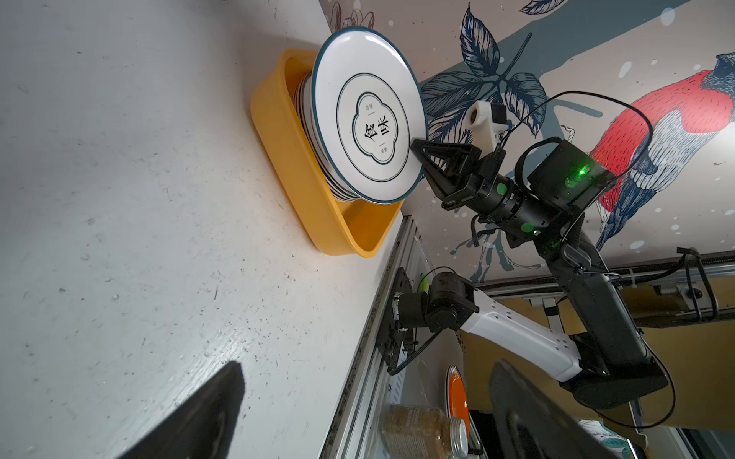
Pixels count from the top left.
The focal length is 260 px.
(1) Say whether I should move up or down, in my camera's view, to point at the plate @ (366,98).
Solution: up
(2) side-to-side offset of the plate @ (366,98) from fingertips
Measure in cm.
Solution: right: 0.4 centimetres
(3) How far in front of the tool tip does the plate @ (366,98) sit along the approach axis, ignoring sideways offset? Measure in cm.
Solution: 26.1 centimetres
